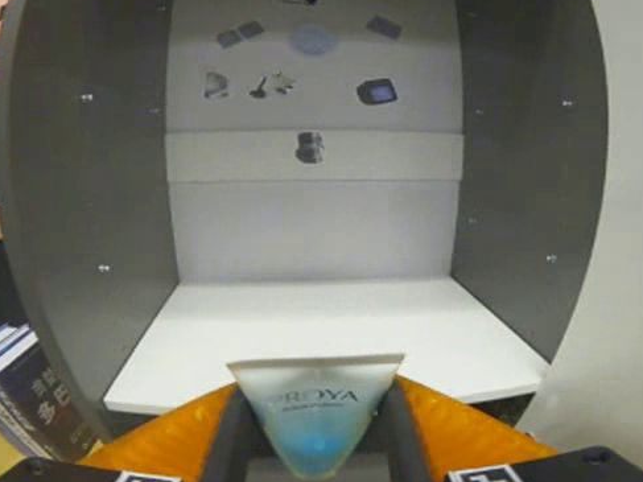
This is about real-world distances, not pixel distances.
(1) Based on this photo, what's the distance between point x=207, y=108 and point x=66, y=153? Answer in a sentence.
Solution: Taking depth into account, point x=207, y=108 and point x=66, y=153 are 27.5 centimetres apart.
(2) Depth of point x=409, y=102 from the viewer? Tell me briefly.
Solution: The z-distance from the camera to point x=409, y=102 is 51.3 centimetres.
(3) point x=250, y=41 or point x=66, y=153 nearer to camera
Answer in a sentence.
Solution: Looking at point x=250, y=41 and point x=66, y=153, what sits nearer the lens is point x=66, y=153.
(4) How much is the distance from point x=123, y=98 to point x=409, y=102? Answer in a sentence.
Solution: Measured in 3D, the distance from point x=123, y=98 to point x=409, y=102 is 34.0 centimetres.
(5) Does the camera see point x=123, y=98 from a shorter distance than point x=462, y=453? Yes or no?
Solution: no
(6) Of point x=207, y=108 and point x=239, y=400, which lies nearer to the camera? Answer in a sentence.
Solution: Comparing how far point x=207, y=108 and point x=239, y=400 are from the camera, the nearer is point x=239, y=400.
